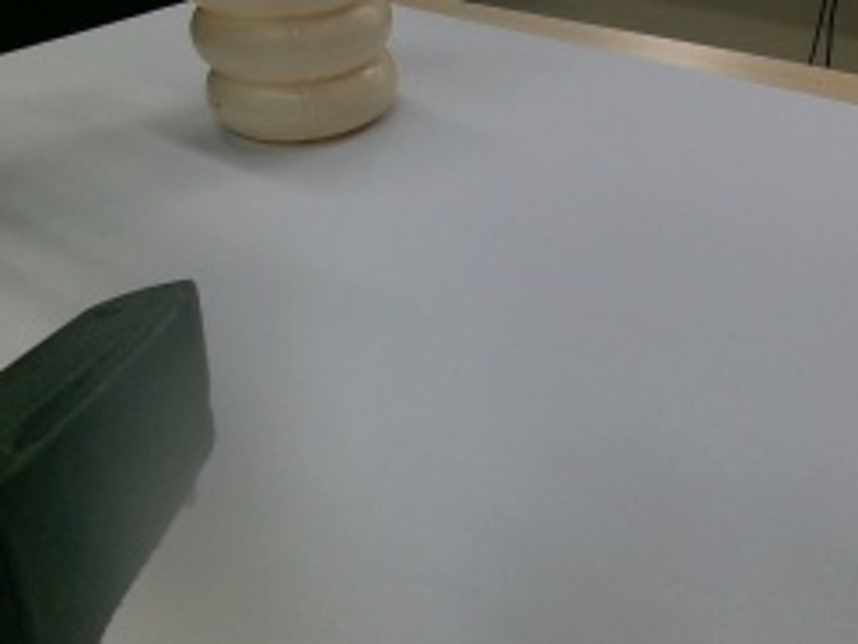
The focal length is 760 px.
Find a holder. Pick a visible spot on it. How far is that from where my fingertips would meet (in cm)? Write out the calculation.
Where the fingertips would meet: pixel (566, 301), depth ≈ 11.2 cm
Holder: pixel (292, 26), depth ≈ 35.7 cm
Ahead = object depth - fingertip depth = 35.7 - 11.2 = 24.5 cm
Right of the fingertips ≈ -10.9 cm
Down from the fingertips ≈ -11.5 cm
Distance = √(ahead² + right² + down²) = √(24.5² + (-10.9)² + (-11.5)²) = 29.2 cm
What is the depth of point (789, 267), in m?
0.287
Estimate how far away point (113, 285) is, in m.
0.294
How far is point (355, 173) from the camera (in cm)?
36.4
